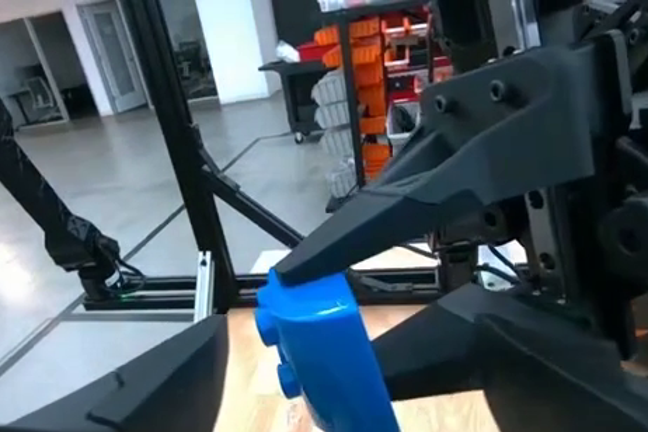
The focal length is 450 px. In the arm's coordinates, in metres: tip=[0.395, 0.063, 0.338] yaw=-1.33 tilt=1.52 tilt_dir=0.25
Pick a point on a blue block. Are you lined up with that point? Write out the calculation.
Blue block: at (310, 324)
Going straight down, the gripper lands at: (348, 332)
Error right in the image ≈ -0.008 m
Error up in the image ≈ -0.015 m
Image right, in the arm's axes = (cos(yaw), sin(yaw)) = (cos(-1.33), sin(-1.33)) = (0.238, -0.971)
Image up, in the arm's axes = (-sin(yaw), cos(yaw)) = (0.971, 0.238)
Move = error right × image right + error up × image up = -0.008 × (0.238, -0.971) + (-0.015) × (0.971, 0.238) = (-0.016, 0.004) m
Target = tip + move = (0.395, 0.063) + (-0.016, 0.004) = (0.379, 0.067) m
Length of the move = √((-0.016)² + 0.004²) = 0.016 m
Lined up (within 0.02 m)? 0.016 < 0.02, so yes
